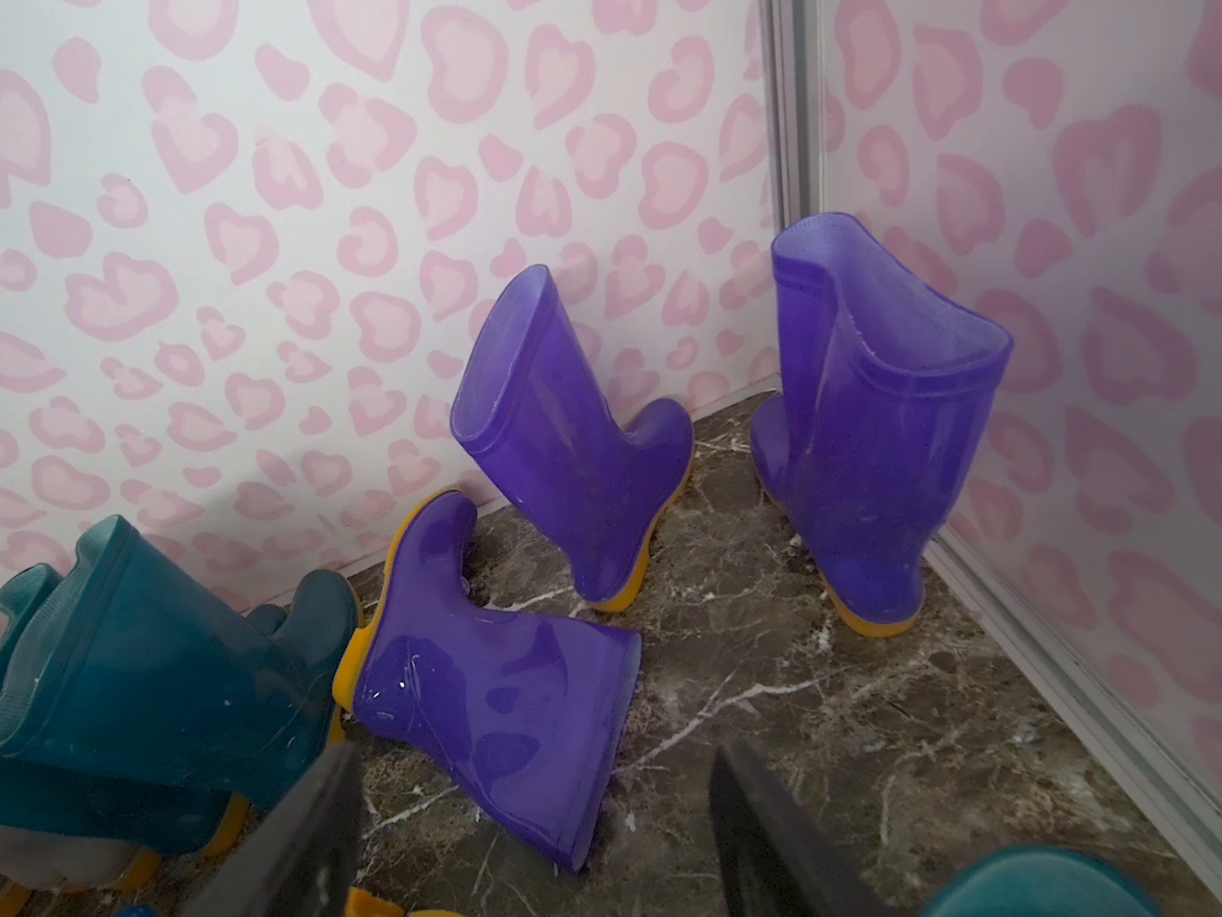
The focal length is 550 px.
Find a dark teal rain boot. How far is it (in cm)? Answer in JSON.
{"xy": [157, 689], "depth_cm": 39.8}
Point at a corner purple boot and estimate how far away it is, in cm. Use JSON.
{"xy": [865, 438], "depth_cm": 29.4}
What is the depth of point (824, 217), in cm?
33.7
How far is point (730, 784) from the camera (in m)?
0.086
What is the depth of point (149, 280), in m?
0.489
